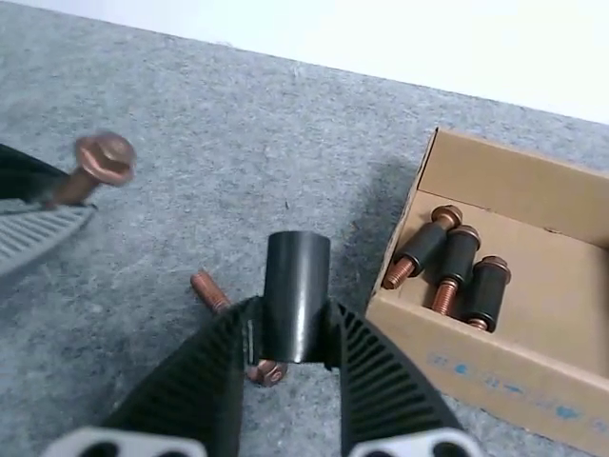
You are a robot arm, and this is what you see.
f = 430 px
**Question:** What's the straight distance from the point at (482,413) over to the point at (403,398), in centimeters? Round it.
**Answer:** 14

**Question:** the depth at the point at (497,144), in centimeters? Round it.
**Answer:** 27

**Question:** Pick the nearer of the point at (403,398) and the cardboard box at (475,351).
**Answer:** point at (403,398)

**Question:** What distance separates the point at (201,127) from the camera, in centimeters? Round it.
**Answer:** 34

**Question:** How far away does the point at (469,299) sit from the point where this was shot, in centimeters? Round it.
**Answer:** 23

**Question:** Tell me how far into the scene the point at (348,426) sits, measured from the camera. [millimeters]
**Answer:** 82

